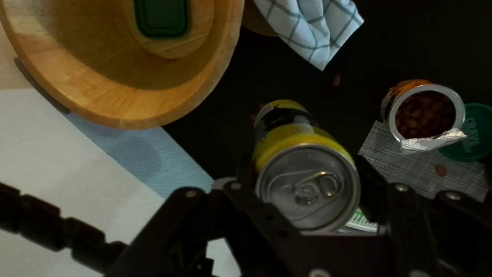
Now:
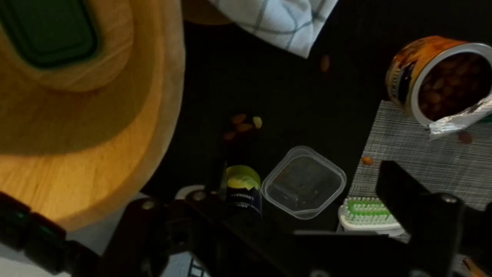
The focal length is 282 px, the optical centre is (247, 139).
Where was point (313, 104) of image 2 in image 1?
[323, 111]
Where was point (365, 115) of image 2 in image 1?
[362, 132]
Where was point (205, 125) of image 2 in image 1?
[239, 107]
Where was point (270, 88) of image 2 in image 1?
[294, 91]
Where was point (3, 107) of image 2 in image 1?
[114, 54]
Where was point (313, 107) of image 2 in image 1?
[323, 114]
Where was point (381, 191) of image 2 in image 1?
on the gripper
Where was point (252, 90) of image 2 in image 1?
[280, 89]
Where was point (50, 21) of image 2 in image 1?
[163, 8]
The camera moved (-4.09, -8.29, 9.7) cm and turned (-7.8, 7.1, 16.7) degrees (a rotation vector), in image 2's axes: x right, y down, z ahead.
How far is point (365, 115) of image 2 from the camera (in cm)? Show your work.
Same point in image 1: (362, 132)
Lens distortion: small
Without the rotation = (362, 132) rotated by (7.8, -7.1, -16.7) degrees = (313, 67)
Parallax in x = 313 - 365 = -52 px
Pixels from centre = 313 - 247 = 66 px
Depth = (focal length * move right - pixels from centre * move ahead) / parallax = (282 * (-4.09) - 66 * 9.7) / (-52) = (-1153.38 - 640.2) / (-52) = -1793.58 / (-52) = 34.5 cm
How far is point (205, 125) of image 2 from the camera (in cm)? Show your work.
Same point in image 1: (239, 107)
Lens distortion: small
Without the rotation = (239, 107) rotated by (7.8, -7.1, -16.7) degrees = (189, 76)
Parallax in y = 76 - 125 = -49 px
Pixels from centre = 76 - 139 = -63 px
Depth = (focal length * move down - pixels from centre * move ahead) / parallax = (282 * (-8.29) - (-63) * 9.7) / (-49) = (-2337.78 - (-611.1)) / (-49) = -1726.68 / (-49) = 35.2 cm
